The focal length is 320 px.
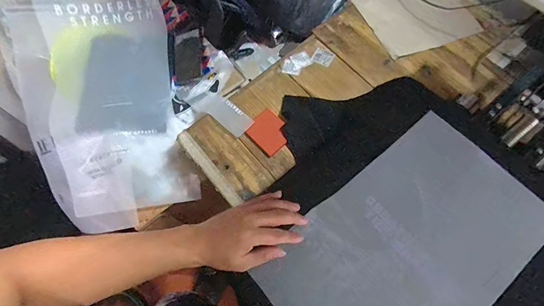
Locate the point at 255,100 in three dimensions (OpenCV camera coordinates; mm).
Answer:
(-37, -122, 731)

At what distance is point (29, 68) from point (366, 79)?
0.86 meters

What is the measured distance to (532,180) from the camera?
21.51 inches

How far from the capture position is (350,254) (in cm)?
47.8

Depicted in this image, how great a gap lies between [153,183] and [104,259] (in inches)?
17.09

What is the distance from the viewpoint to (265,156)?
0.68 metres

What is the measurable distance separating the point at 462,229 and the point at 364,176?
15.7 cm

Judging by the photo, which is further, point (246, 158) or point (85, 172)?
point (85, 172)

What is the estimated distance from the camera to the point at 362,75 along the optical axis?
0.74 meters

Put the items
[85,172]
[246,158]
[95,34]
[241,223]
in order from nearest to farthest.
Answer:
[241,223], [246,158], [85,172], [95,34]

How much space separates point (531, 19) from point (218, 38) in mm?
745

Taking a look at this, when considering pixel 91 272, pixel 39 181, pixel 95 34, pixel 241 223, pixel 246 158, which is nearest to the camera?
pixel 91 272

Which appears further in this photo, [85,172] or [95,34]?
[95,34]

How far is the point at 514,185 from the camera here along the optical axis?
0.47 m

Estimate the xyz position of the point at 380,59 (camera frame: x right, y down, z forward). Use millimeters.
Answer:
(257, -220, 750)

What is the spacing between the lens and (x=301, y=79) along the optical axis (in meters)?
0.75

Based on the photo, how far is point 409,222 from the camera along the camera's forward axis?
0.48m

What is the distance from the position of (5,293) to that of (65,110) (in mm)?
664

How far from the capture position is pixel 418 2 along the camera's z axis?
849 mm

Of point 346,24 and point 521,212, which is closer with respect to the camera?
point 521,212

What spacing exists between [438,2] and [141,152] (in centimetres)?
86.9

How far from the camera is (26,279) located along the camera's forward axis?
12.41 inches

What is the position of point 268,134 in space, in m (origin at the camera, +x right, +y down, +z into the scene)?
(-0.007, -0.041, 0.694)
